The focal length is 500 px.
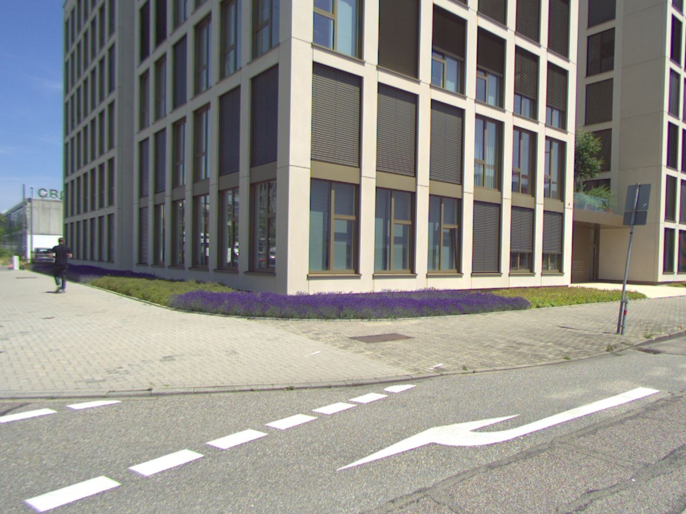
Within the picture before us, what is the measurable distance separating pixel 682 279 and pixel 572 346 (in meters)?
32.1

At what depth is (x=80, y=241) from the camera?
4075 cm

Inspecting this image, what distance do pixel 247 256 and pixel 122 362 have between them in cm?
1025

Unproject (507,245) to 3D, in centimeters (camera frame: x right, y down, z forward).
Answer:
(734, -50, 2217)

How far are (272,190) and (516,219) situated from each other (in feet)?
38.5

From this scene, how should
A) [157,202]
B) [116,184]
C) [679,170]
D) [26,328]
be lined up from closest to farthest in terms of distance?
[26,328]
[157,202]
[116,184]
[679,170]

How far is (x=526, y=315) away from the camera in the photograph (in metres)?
14.5

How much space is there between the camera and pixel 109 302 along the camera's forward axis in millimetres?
14883

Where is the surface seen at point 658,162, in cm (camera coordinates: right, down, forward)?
(2124, -612, 3298)

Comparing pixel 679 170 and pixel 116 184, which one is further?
pixel 679 170

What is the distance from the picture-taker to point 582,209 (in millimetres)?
29510

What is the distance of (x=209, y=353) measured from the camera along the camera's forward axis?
27.3 feet

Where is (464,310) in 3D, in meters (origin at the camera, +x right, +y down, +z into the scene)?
(3.51, 1.49, 14.29)

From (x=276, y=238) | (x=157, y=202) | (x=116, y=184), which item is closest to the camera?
(x=276, y=238)

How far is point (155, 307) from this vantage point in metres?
13.6

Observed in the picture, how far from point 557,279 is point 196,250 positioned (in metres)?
17.4

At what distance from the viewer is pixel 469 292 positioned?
1774cm

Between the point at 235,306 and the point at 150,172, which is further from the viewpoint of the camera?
the point at 150,172

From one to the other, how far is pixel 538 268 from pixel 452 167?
7282mm

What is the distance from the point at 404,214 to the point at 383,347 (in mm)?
11178

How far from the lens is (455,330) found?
11.2m

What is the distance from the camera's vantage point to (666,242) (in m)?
33.1
